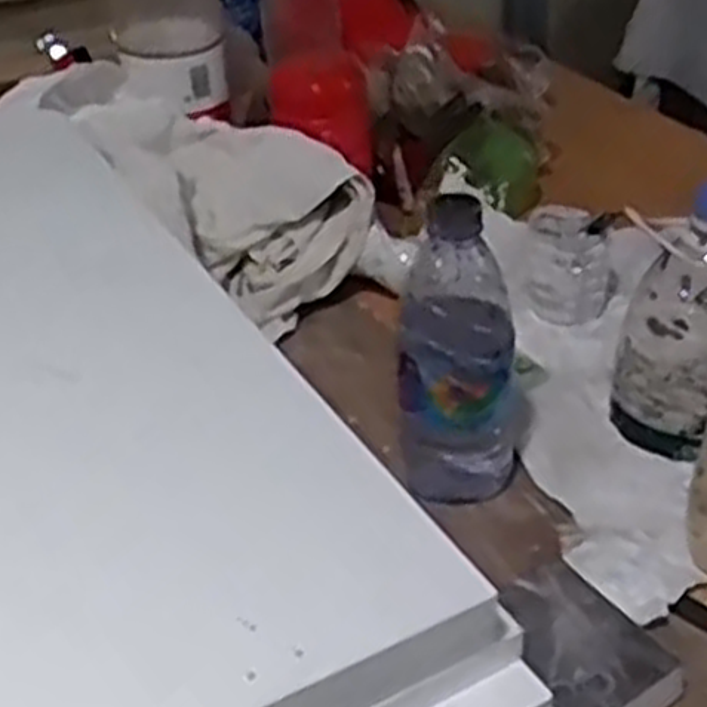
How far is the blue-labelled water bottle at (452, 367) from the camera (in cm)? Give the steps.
Edge pixels: (446, 194), (465, 502)
Physical span ≈ 18.7 cm
Apparent span = √((465 − 446)² + (502 − 194)²) = 309 px
Focal length ≈ 1130 px
Distance = focal length × physical span / apparent span = 1130 × 18.7 / 309 = 68.4 cm
